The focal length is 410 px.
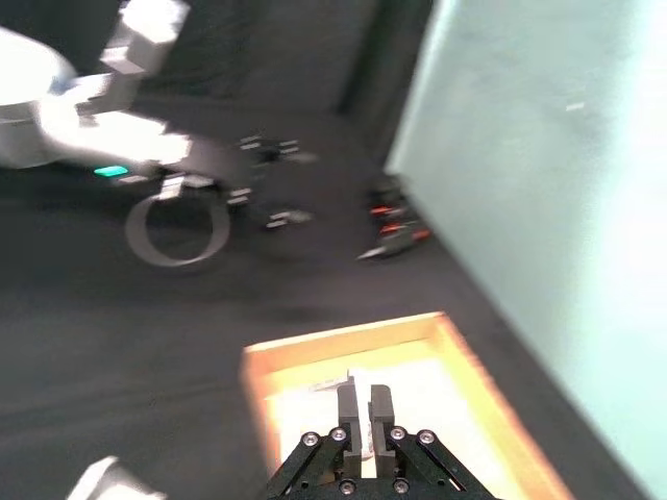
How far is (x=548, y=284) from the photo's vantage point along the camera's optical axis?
76.1 cm

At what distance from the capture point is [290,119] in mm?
781

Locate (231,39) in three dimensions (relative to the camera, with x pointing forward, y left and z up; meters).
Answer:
(0.808, 0.200, 0.420)

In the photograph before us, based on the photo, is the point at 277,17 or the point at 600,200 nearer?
the point at 600,200

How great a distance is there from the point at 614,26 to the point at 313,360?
687 millimetres

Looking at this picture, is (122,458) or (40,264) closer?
(122,458)

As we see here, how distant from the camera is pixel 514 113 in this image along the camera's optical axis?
2.658 ft

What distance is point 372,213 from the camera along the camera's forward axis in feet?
1.994

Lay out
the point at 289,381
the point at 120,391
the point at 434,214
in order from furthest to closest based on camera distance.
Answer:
the point at 434,214, the point at 289,381, the point at 120,391

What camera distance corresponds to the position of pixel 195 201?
0.520 meters

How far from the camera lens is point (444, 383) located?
412mm

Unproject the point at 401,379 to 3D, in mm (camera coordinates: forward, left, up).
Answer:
(402, -68, -126)

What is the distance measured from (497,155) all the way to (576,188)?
19.4cm

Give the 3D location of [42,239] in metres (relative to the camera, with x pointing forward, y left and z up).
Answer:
(0.416, 0.297, 0.012)

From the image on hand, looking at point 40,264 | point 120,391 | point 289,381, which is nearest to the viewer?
point 120,391

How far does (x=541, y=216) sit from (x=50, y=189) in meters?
0.777

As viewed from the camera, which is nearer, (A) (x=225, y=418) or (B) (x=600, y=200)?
(A) (x=225, y=418)

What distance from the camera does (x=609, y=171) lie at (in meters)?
0.650

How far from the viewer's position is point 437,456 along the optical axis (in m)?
0.123

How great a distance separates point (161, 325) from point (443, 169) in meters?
0.819

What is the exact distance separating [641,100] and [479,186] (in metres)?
0.340

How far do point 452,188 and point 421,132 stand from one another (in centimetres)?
19.9

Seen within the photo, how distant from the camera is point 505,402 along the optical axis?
0.416 metres
